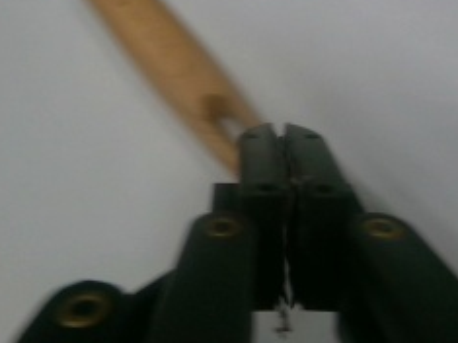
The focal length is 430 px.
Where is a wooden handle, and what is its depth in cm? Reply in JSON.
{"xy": [176, 65], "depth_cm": 13.8}
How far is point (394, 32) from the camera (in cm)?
15.1
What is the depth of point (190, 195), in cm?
13.5
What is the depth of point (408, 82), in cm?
14.1
